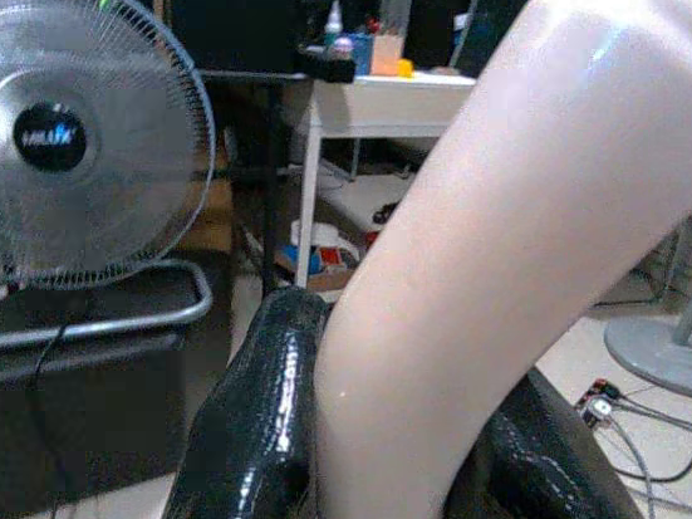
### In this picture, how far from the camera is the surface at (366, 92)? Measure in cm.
About 105.1 cm.

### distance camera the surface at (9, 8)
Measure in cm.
About 64.1 cm.

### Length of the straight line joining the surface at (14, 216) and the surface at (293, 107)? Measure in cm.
About 57.4 cm.

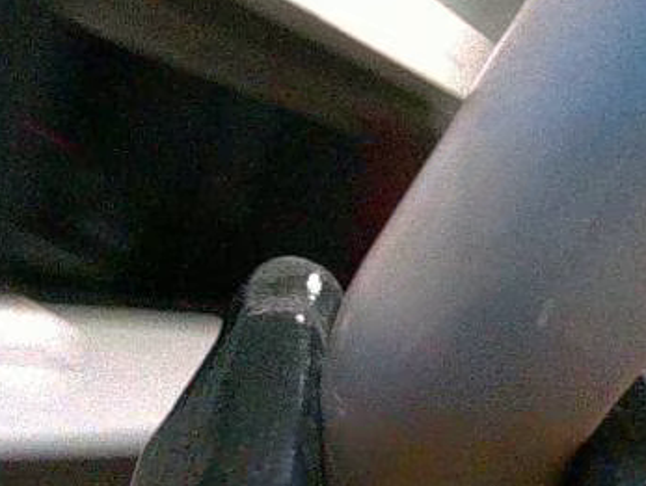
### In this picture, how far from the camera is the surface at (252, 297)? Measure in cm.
About 7.5 cm.

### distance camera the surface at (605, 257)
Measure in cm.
About 5.5 cm.

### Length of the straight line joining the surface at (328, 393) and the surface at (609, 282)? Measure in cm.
About 2.5 cm.

